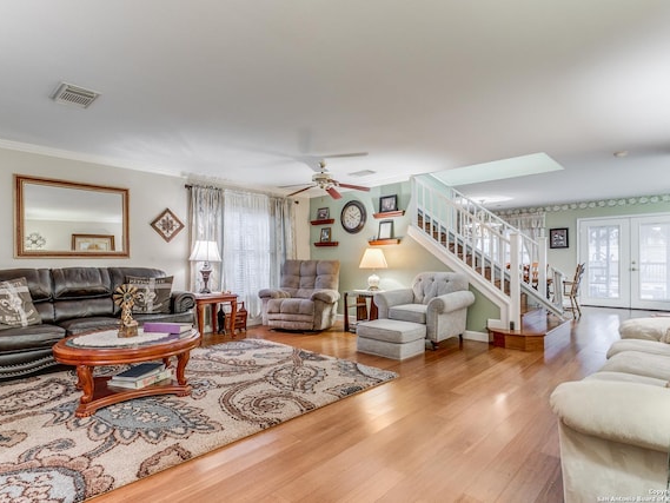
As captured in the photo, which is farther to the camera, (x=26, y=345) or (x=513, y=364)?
(x=513, y=364)

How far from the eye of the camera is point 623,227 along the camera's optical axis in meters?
8.10

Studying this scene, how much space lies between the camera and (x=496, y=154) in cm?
459

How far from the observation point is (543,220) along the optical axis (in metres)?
8.92

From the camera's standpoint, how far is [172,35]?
206cm

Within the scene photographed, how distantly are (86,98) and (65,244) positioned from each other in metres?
2.21

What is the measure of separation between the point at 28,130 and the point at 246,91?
7.98ft

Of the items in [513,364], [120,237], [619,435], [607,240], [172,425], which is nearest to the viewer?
[619,435]

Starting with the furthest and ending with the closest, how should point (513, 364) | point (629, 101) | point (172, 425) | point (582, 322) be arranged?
point (582, 322) > point (513, 364) > point (629, 101) > point (172, 425)

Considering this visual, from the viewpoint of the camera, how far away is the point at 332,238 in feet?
22.2

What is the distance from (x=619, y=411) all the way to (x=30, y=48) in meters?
3.38

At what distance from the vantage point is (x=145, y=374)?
2809 millimetres

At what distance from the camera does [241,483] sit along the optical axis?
5.88ft

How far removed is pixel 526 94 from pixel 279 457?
3.10 m

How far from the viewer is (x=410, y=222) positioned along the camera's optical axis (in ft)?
18.8

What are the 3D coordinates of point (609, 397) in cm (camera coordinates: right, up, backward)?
(93, -50, -128)

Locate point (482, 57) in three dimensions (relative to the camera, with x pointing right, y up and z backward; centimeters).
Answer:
(93, 123, -236)

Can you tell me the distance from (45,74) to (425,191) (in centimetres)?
491

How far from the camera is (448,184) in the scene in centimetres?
661

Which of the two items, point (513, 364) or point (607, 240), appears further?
point (607, 240)

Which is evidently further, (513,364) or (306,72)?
(513,364)

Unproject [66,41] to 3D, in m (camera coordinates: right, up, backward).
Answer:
(-1.57, 1.22, -2.09)

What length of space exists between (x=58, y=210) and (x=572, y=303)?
8.02m
